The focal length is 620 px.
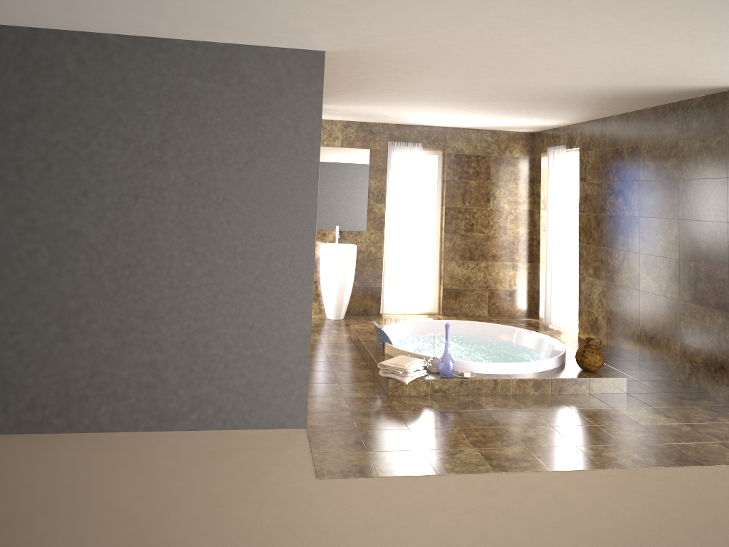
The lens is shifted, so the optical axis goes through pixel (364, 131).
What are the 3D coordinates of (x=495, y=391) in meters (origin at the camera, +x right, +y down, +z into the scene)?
(1.03, 2.05, 4.85)

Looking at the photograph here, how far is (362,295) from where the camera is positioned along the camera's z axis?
7934 millimetres

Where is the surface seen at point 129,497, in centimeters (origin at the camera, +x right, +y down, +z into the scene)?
(-115, 179, 301)

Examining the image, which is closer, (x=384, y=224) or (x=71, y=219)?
(x=71, y=219)

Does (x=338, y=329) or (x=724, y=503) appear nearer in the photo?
(x=724, y=503)

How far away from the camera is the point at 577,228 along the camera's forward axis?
8097mm

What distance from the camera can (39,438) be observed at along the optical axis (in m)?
3.66

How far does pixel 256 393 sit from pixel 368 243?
4125mm

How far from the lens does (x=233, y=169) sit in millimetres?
4074

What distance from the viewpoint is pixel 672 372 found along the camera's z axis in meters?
5.50

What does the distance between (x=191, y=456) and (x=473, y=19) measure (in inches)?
116

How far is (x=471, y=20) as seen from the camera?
3.39 metres

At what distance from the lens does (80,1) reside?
3.34m

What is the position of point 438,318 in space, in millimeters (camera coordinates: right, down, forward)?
(944, 2391, 7880)

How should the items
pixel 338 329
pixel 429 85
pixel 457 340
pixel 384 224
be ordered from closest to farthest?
1. pixel 429 85
2. pixel 457 340
3. pixel 338 329
4. pixel 384 224

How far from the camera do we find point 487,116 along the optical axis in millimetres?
7158

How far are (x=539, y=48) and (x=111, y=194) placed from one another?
2.89 metres

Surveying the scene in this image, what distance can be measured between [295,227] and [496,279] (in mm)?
4898

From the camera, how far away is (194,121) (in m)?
4.06

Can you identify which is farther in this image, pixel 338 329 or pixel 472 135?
pixel 472 135

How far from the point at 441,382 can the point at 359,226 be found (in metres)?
3.36

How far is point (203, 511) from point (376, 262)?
517cm

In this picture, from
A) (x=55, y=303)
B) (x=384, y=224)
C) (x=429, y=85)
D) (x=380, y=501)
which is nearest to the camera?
(x=380, y=501)
